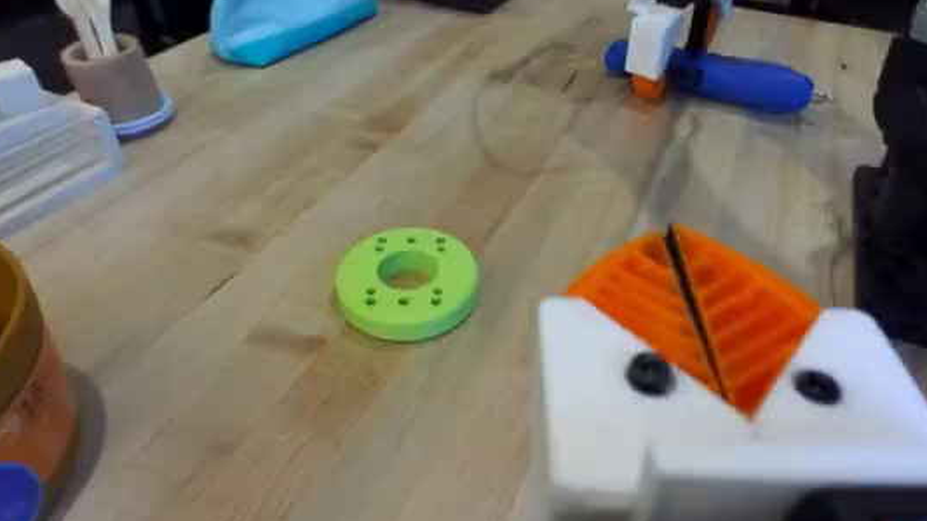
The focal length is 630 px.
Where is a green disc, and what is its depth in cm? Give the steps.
Pixel: (401, 312)
Edge pixels: (335, 284), (476, 284)
Size in pixels = 476 - 335 = 141 px
Physical size ≈ 8.6 cm
Depth = focal length · physical size / size in pixels = 630 · 8.6 / 141 = 38.4 cm
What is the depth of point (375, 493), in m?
0.300
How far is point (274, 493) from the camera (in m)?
0.298
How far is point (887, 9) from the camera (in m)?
1.559
